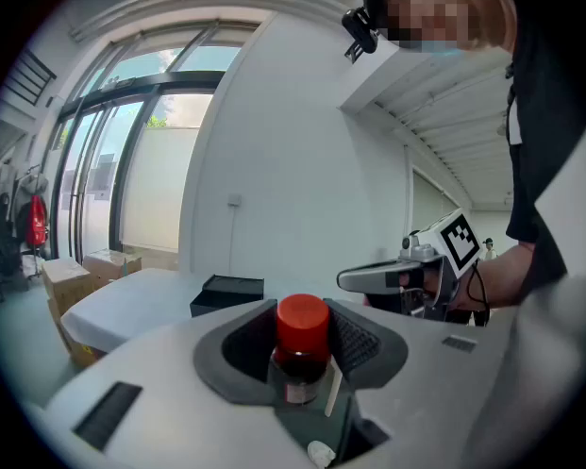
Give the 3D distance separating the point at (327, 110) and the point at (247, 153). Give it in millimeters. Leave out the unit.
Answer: 960
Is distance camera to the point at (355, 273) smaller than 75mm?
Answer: No
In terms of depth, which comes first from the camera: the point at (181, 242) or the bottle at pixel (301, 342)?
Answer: bottle at pixel (301, 342)
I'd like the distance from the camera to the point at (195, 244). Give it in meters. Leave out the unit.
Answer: 0.926
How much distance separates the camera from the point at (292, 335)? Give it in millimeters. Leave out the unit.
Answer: 81
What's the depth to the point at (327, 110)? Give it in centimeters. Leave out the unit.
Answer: 115.1
